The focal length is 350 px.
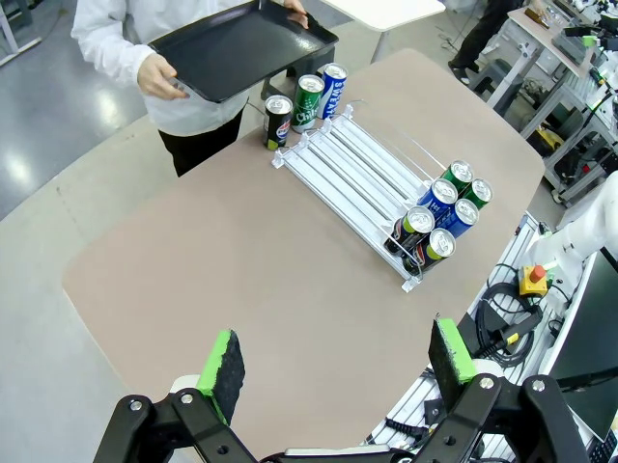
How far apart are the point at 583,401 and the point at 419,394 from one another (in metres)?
0.530

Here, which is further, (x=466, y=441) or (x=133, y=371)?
(x=133, y=371)

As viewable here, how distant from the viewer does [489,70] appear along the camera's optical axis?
6.863ft

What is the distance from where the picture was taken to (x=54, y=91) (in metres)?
1.752

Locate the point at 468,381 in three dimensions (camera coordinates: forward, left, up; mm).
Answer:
(103, -51, -45)

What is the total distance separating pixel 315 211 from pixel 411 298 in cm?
25.6

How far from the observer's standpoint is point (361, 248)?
0.677m

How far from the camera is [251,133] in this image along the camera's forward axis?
2.407ft

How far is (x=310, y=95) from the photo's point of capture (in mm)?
651

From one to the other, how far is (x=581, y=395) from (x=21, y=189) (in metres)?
2.632

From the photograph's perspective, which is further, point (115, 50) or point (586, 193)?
point (586, 193)

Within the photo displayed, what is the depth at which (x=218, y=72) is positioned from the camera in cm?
57.9

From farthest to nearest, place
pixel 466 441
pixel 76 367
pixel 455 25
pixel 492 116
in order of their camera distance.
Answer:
pixel 455 25 → pixel 76 367 → pixel 492 116 → pixel 466 441

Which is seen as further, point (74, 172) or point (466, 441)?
point (74, 172)

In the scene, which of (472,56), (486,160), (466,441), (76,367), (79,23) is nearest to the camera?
(466,441)

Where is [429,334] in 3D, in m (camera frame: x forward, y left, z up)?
(0.637, -0.220, -0.168)

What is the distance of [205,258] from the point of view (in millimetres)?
609

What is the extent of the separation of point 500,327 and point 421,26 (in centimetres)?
300.9

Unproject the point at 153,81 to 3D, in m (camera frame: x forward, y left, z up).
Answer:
(0.509, 0.280, 0.287)

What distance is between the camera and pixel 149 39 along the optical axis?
1.943ft

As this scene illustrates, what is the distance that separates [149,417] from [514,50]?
4.084 m

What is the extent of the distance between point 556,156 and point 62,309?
3077 mm

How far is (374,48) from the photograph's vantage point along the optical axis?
2379 millimetres
